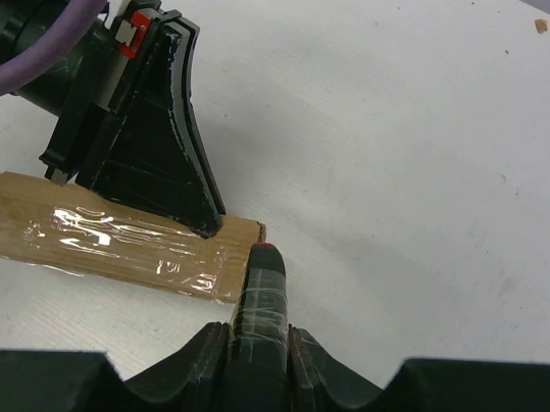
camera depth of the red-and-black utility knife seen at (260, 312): 13.0 cm.
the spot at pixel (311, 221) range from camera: 33.3 cm.
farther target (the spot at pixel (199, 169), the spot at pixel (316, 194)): The spot at pixel (316, 194).
